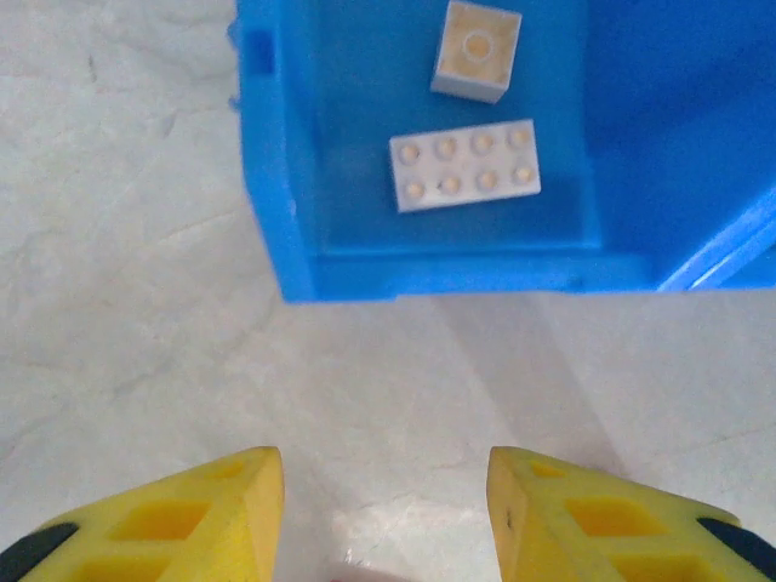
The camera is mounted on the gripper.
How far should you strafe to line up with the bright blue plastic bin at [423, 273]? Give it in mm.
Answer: Right by 15 mm.
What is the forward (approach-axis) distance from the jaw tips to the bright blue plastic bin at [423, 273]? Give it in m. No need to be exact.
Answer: About 0.09 m.
